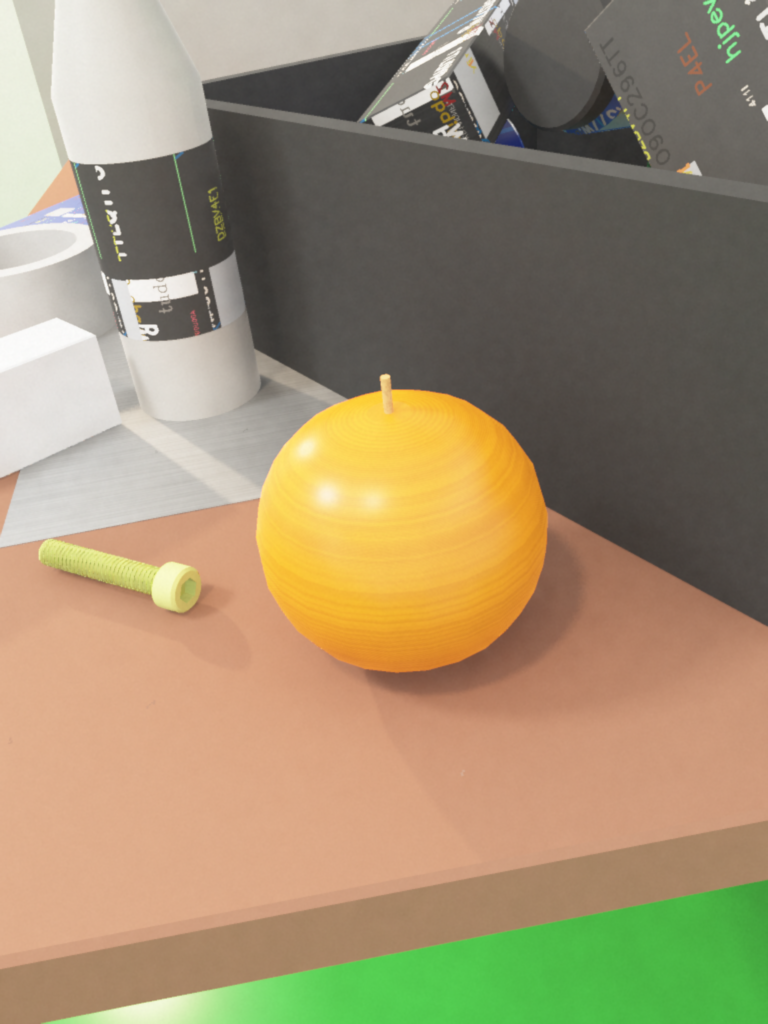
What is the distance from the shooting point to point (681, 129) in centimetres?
31.1

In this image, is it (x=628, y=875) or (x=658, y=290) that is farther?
(x=658, y=290)

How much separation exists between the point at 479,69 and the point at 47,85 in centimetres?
71.4

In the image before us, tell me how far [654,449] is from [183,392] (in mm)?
222

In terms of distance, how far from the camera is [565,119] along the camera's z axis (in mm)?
394

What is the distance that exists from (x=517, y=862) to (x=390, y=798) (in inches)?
1.40

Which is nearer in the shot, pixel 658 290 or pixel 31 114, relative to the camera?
pixel 658 290

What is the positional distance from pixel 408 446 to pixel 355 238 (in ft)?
0.524

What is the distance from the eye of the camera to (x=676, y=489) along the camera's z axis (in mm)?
264

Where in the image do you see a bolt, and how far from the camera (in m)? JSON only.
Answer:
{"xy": [127, 574], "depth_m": 0.293}

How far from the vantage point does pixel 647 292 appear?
243 millimetres

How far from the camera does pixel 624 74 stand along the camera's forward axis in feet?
1.049

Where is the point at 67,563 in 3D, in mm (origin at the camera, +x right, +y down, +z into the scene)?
(-111, 18, 305)

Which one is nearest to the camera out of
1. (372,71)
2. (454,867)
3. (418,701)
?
(454,867)

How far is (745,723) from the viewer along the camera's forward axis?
230mm

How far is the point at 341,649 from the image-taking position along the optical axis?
0.231 m

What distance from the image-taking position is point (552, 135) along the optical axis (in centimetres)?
61.4

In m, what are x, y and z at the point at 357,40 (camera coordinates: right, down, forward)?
(-0.029, -0.512, 0.945)
